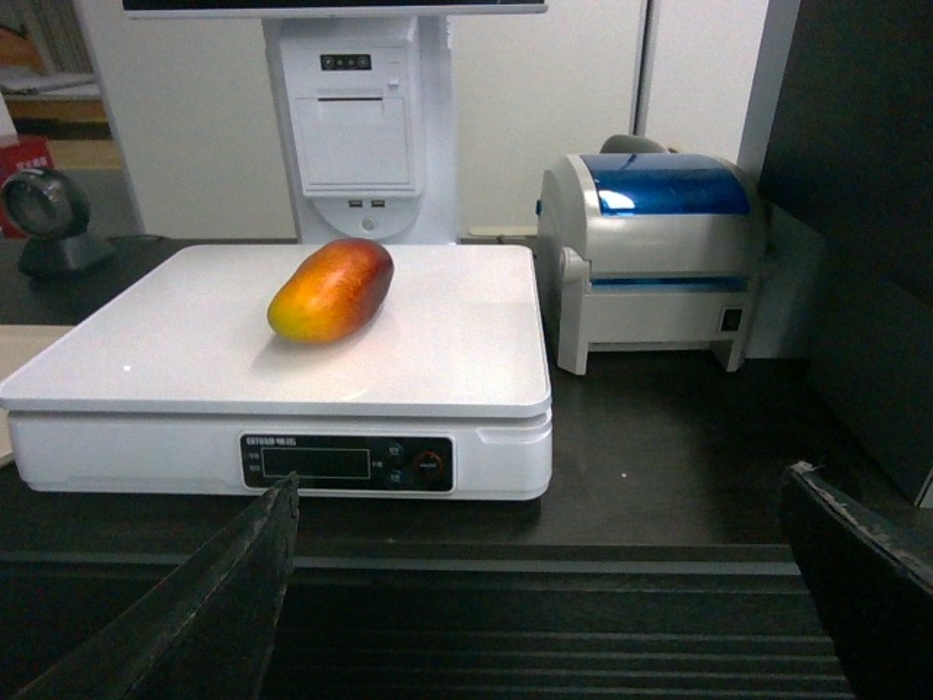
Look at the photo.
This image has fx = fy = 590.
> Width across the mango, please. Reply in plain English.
I'd say 6.0cm.
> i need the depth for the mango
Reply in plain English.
I'd estimate 38.9cm.
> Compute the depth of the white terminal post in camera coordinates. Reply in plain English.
That's 57.0cm.
